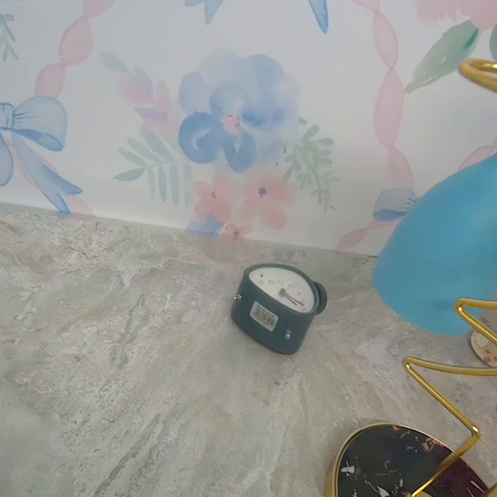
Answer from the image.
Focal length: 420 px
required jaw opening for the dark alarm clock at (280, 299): 0.08 m
